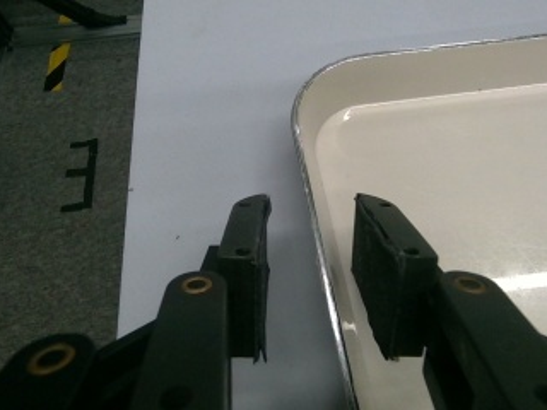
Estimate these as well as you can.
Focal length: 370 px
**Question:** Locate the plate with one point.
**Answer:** x=493, y=154

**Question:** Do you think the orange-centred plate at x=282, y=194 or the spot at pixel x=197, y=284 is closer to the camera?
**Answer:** I don't see any orange-centred plate in this image.

